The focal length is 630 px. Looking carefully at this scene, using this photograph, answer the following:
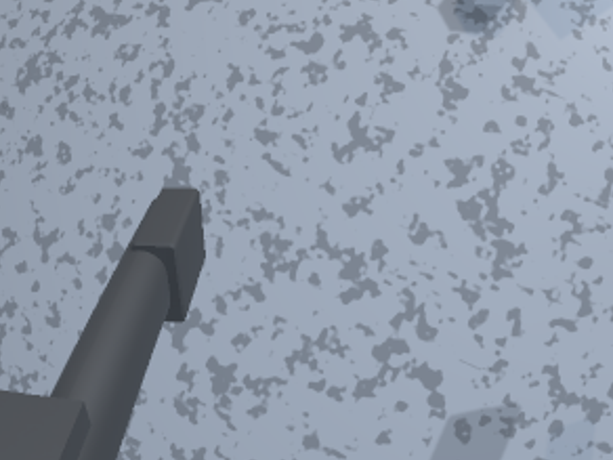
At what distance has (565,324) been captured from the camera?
0.166 m

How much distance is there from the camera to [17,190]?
0.209m

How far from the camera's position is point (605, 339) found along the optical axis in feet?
0.535

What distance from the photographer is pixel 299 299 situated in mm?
183

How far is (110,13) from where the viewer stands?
213 millimetres

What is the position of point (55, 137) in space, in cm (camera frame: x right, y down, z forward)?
(-8.9, -3.1, 20.9)

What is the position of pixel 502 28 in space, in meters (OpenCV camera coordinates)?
(0.061, -0.062, 0.182)

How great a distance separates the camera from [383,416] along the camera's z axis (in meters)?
0.173

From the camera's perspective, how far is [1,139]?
0.704 feet

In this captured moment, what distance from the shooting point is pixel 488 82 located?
18.1 centimetres

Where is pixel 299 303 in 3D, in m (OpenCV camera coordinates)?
(-0.002, 0.021, 0.183)

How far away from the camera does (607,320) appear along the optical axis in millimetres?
164
